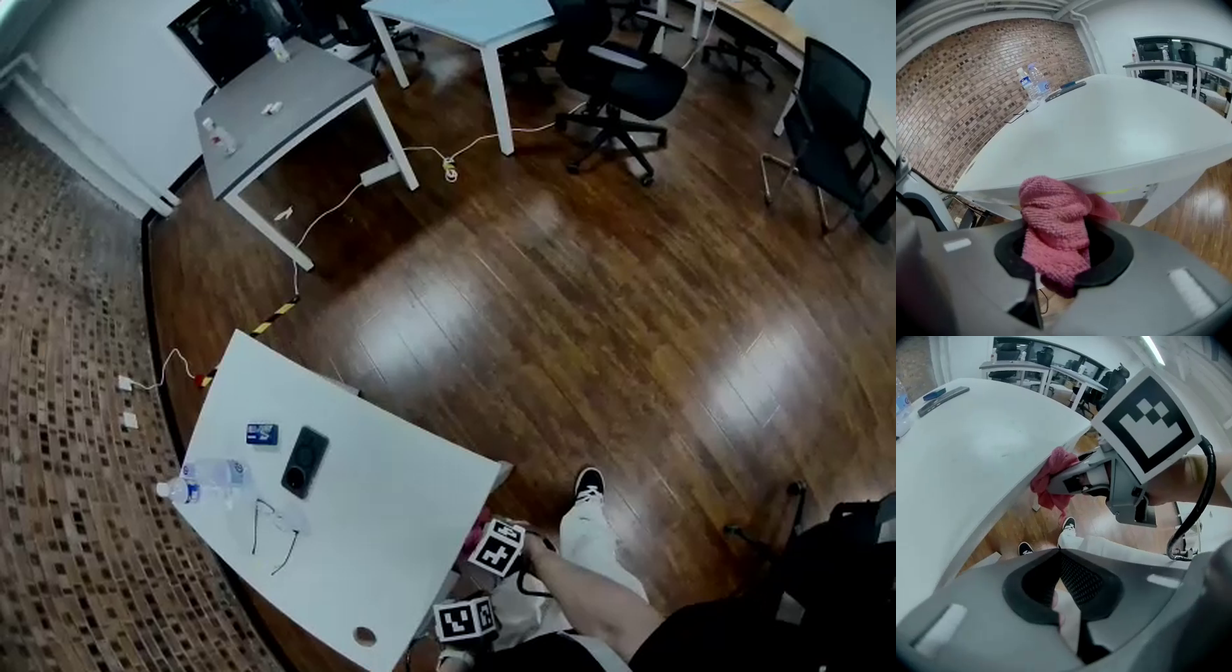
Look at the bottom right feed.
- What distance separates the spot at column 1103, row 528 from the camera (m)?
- 1.042 m
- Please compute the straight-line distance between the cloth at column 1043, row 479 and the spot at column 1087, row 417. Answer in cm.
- 218.9 cm
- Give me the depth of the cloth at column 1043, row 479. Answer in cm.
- 15.1 cm
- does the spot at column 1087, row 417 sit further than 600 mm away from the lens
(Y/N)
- Y
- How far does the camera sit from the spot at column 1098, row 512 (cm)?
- 106.3 cm
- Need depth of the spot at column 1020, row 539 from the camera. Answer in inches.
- 28.9 in
